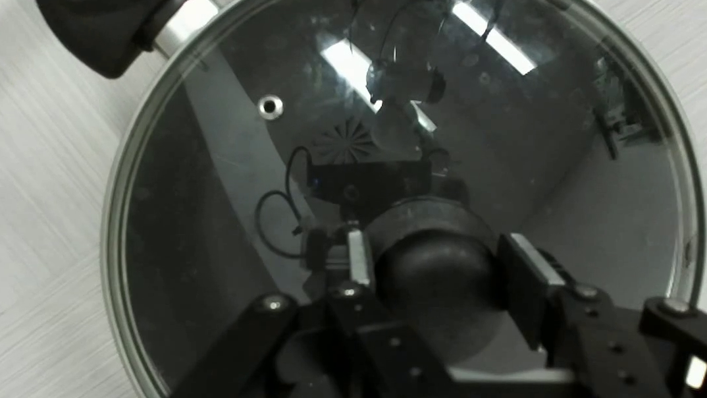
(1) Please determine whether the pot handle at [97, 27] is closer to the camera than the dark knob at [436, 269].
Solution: no
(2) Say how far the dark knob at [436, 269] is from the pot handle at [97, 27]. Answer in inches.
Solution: approximately 6.4 in
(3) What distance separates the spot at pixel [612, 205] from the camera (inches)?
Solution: approximately 8.3 in
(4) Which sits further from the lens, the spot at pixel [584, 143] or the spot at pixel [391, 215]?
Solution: the spot at pixel [584, 143]
